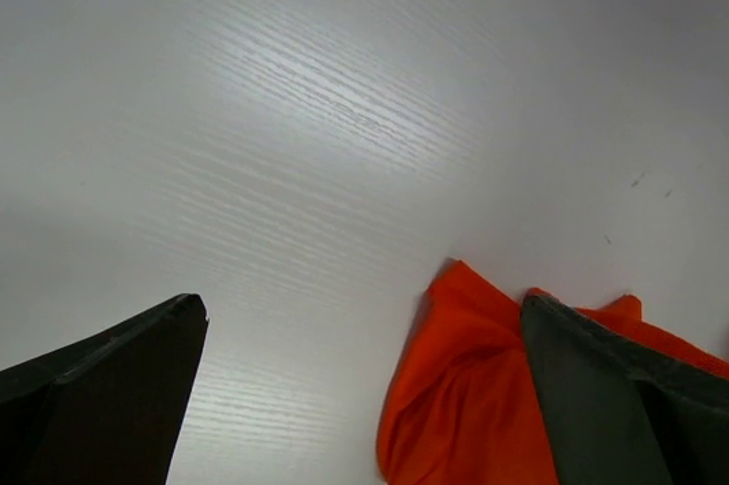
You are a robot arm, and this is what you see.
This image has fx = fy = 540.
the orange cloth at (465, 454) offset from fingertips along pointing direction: 35 mm.
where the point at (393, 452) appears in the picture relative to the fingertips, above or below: Below.
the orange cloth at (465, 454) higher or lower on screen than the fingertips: Lower.
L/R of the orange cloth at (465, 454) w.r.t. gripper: Right.
